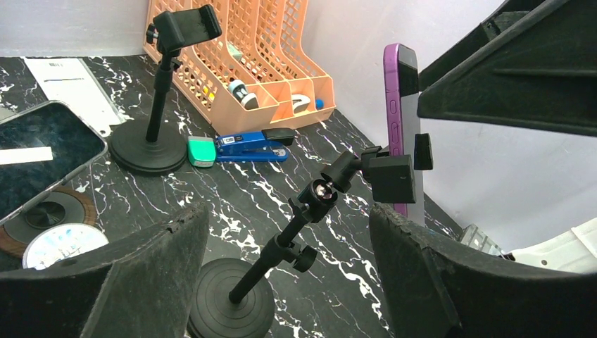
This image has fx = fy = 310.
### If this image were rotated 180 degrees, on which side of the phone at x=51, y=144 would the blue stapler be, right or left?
left

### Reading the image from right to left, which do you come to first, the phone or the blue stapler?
the blue stapler

